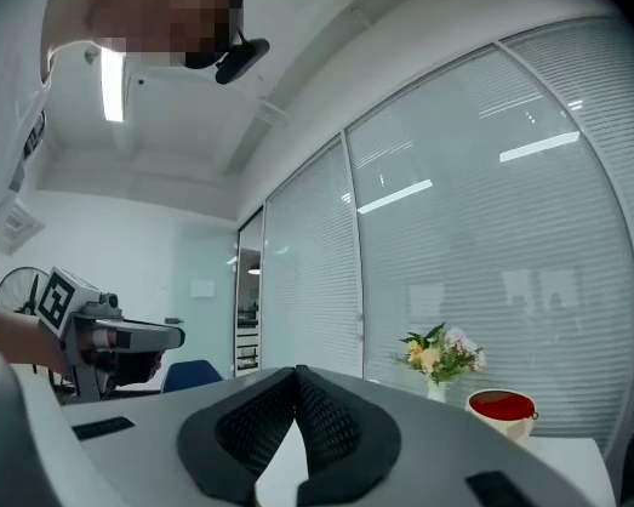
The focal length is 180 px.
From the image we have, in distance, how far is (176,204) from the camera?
6.338 ft

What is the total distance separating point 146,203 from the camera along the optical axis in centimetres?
168.0

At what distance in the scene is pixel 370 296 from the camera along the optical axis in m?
0.811

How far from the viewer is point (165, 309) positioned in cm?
159.7

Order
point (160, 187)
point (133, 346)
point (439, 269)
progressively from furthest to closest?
point (160, 187), point (439, 269), point (133, 346)

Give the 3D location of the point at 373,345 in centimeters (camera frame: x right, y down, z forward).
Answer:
(25.9, 39.7, 73.7)

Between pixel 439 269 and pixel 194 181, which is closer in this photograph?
pixel 439 269

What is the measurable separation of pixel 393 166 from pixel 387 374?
935 millimetres

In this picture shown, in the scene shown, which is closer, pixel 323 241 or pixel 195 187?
pixel 323 241

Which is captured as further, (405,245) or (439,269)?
(405,245)

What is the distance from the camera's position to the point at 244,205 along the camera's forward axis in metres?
2.257

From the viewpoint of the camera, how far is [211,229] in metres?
2.166

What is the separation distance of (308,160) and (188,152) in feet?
6.661

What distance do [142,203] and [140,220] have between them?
0.229 m

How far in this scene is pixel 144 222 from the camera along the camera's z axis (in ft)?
5.376

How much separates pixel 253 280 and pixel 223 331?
78.6 cm

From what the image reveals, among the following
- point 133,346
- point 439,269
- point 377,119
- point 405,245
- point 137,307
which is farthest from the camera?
point 137,307

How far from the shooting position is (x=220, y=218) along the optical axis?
2275 millimetres

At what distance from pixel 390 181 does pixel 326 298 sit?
2.249 feet

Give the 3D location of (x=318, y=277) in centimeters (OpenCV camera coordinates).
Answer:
(0.8, 14.0, 108.1)

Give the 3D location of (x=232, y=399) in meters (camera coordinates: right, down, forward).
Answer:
(-0.034, 0.059, 0.056)

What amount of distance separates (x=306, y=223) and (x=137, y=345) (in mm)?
1184

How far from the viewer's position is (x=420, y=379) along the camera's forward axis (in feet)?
1.834
